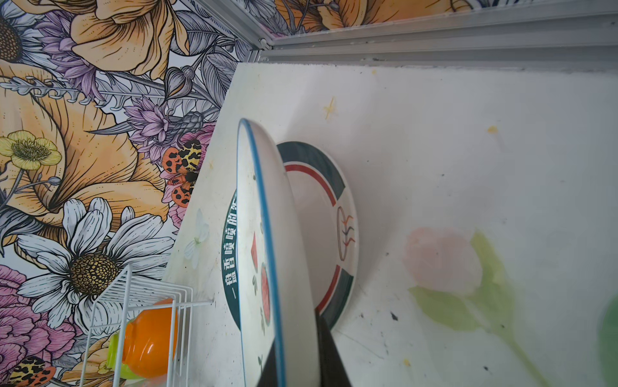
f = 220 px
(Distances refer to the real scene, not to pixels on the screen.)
A straight line from the point at (344, 68) to the point at (221, 35) would be 13.3 inches long.
The photo places the point at (85, 266) at a depth of 17.9 inches.
From the look of it, the point at (221, 35) is 17.1 inches from the camera.
Along the optical axis, the point at (400, 154) is offset behind the point at (447, 264) by 1.3 inches.
From the point at (447, 264) to the point at (85, 266) it is 25.2 inches.
The point at (344, 68) sits 9.2 inches from the camera.
The point at (433, 272) lies at roughly 5.7 inches from the camera.
Going straight from the point at (433, 272) to the point at (115, 16) covers 21.2 inches.
